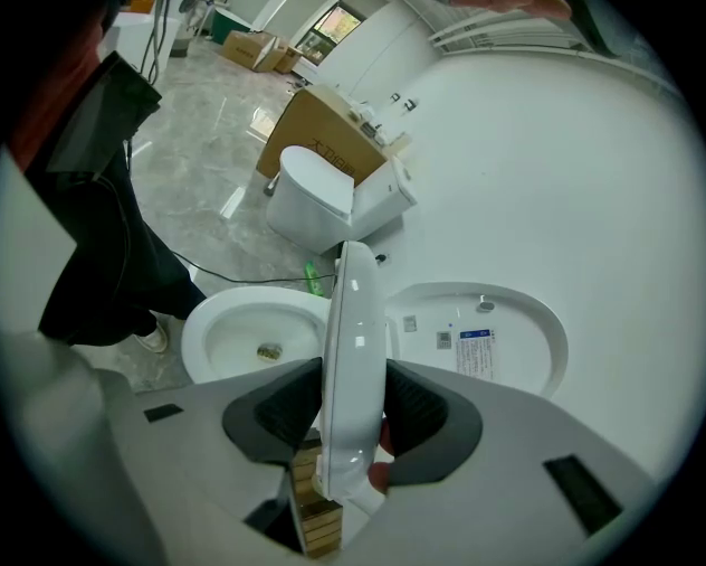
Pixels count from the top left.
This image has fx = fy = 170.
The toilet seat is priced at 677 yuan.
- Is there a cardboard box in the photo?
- Yes, there is a cardboard box on the floor.
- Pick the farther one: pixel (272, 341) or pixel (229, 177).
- pixel (229, 177)
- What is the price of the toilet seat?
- The toilet seat is priced at 677 yuan.
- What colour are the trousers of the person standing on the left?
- Black or very dark
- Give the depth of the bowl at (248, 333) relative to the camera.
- ~20.8 in
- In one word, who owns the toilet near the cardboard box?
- Unknown
